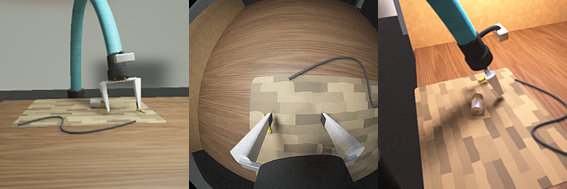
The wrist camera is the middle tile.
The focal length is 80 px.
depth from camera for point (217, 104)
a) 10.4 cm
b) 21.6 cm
b) 21.6 cm
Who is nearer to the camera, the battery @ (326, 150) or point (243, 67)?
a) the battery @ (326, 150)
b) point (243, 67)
a) the battery @ (326, 150)
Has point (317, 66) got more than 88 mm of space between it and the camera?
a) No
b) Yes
b) Yes
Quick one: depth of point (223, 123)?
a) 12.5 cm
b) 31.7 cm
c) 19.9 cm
c) 19.9 cm
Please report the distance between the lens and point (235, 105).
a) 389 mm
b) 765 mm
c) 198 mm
c) 198 mm
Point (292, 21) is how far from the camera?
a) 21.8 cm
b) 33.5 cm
a) 21.8 cm
